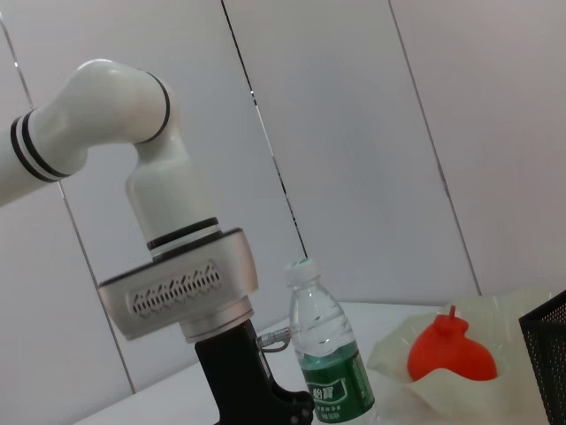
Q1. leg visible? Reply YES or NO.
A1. NO.

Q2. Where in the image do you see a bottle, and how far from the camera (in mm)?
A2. (329, 354), 498 millimetres

